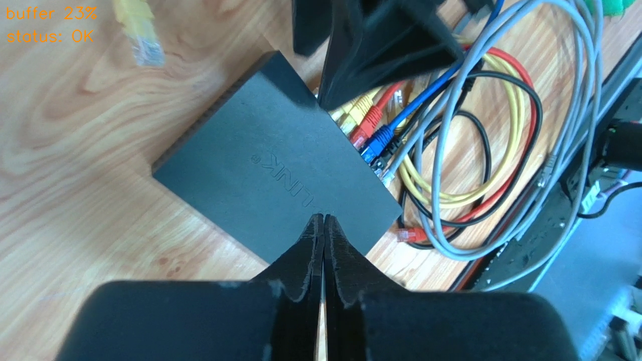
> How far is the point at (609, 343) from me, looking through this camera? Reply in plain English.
It's about 72.3 cm away.
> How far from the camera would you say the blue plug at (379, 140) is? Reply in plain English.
24.8 cm or so.
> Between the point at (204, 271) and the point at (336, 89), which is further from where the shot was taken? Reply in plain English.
The farther one is the point at (204, 271).
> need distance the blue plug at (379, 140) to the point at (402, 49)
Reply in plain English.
Roughly 9.9 cm in a straight line.
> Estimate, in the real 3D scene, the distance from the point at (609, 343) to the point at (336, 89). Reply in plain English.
Best guess: 93.2 cm.
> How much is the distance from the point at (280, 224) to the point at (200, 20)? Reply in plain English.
About 13.2 cm apart.
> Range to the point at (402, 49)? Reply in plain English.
15.4 cm or so.
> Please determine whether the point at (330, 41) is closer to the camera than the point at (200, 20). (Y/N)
Y
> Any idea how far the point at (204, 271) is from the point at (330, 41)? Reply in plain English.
approx 17.3 cm
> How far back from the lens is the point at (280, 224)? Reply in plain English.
That's 21.7 cm.
